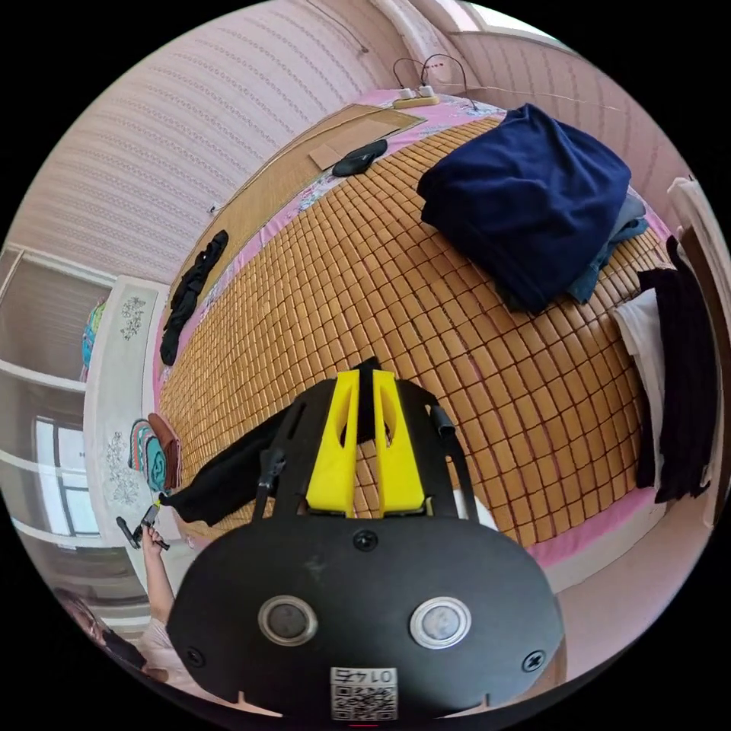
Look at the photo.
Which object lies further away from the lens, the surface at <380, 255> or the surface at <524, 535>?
As for the surface at <380, 255> and the surface at <524, 535>, the farther away is the surface at <380, 255>.

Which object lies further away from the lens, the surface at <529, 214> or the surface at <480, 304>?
As for the surface at <529, 214> and the surface at <480, 304>, the farther away is the surface at <480, 304>.

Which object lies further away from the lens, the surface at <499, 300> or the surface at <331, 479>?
As for the surface at <499, 300> and the surface at <331, 479>, the farther away is the surface at <499, 300>.

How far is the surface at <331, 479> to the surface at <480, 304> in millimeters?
The actual distance between the surface at <331, 479> and the surface at <480, 304> is close to 280 mm.

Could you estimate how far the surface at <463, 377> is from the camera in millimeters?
The surface at <463, 377> appears at a camera distance of 253 mm.

